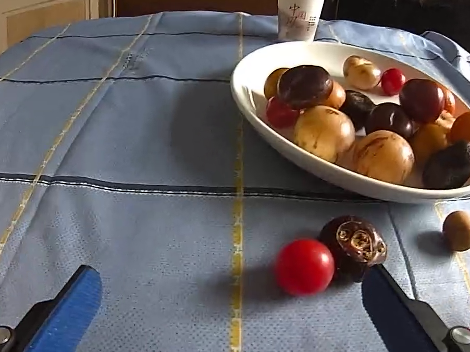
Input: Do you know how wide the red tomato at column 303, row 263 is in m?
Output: 0.03 meters.
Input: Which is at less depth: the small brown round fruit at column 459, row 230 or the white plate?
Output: The small brown round fruit.
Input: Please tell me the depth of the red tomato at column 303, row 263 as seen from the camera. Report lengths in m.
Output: 0.15 meters.
